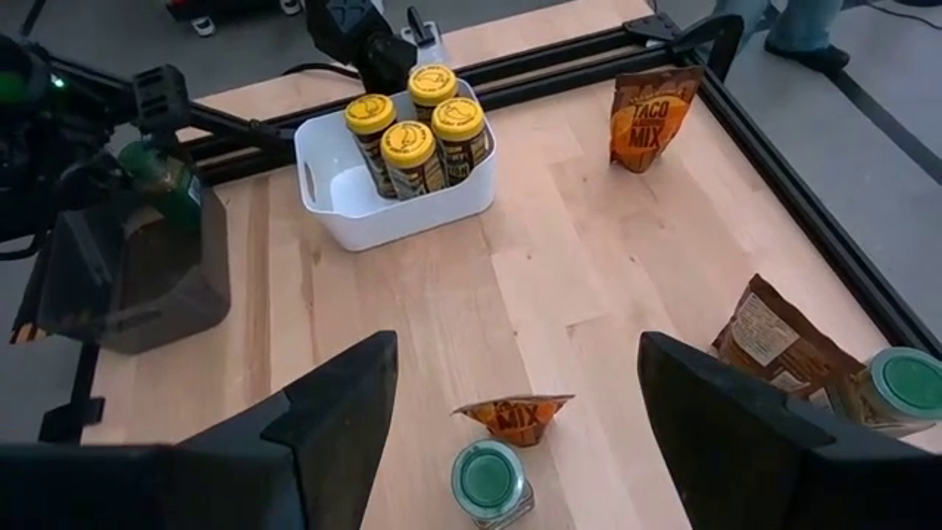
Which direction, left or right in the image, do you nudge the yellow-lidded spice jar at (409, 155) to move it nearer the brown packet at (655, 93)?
right
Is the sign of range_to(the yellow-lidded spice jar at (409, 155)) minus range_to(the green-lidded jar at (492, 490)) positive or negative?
positive
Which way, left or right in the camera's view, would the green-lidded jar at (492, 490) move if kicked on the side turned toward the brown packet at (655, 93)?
left
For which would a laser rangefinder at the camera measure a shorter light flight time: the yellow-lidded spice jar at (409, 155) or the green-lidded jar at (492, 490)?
the green-lidded jar
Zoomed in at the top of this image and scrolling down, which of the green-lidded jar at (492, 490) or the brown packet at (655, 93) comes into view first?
the brown packet
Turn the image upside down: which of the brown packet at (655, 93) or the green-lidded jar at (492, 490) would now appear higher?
the green-lidded jar
